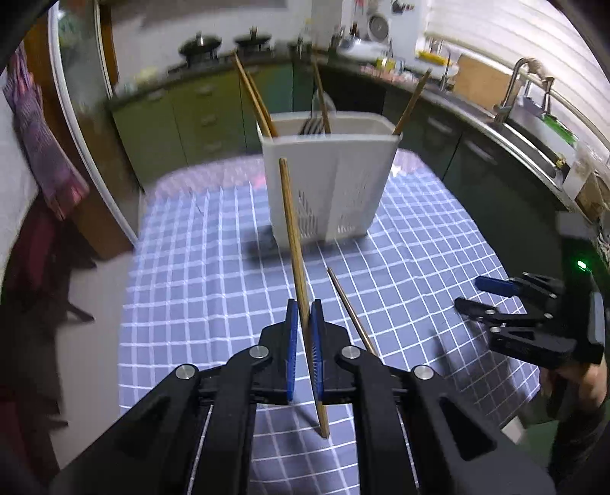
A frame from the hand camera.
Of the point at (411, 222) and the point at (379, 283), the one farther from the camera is the point at (411, 222).
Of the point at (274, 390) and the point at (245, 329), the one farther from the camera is the point at (245, 329).
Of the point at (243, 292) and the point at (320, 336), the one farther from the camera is the point at (243, 292).
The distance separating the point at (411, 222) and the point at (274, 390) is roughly 0.352 metres.
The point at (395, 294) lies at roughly 0.273 metres from the camera.
